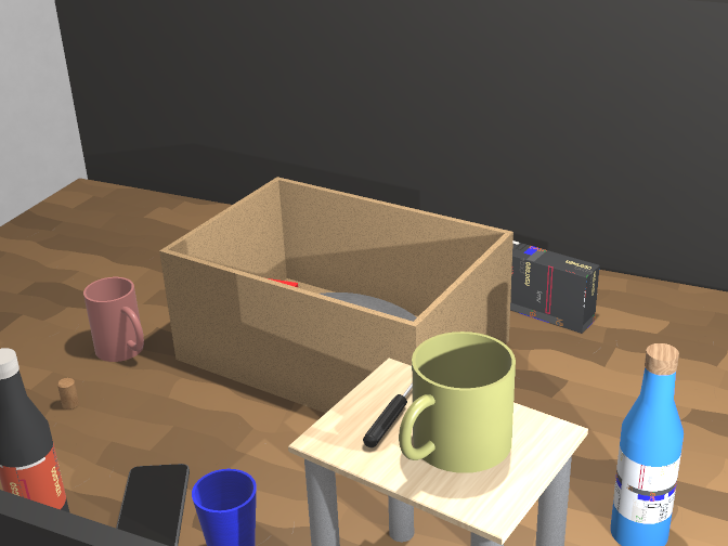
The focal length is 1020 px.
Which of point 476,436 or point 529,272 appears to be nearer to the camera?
point 476,436

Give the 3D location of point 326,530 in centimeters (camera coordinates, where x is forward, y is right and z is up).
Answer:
(93.7, -3.4, -23.6)

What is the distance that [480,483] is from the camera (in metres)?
0.851

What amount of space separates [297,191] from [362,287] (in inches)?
6.72

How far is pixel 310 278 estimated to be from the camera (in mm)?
1557

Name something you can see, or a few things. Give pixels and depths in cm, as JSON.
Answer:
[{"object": "screwdriver", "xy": [386, 419], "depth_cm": 91.0}, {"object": "mug", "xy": [460, 414], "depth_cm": 83.3}, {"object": "bottle", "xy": [22, 437], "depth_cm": 102.9}]

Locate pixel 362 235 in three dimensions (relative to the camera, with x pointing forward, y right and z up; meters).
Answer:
(1.462, -0.002, 0.054)

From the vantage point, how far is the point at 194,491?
1.036 m

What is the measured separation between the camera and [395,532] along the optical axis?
1.084 m

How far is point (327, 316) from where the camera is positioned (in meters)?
1.209

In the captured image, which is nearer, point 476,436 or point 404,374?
point 476,436

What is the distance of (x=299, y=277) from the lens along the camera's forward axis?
1.569 m

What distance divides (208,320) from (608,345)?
0.542m

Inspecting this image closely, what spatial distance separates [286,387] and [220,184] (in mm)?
657

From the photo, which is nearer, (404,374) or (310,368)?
(404,374)

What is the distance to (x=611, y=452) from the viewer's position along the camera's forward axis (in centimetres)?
120.3

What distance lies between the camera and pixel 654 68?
4.706ft

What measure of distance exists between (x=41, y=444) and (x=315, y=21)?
0.856 meters
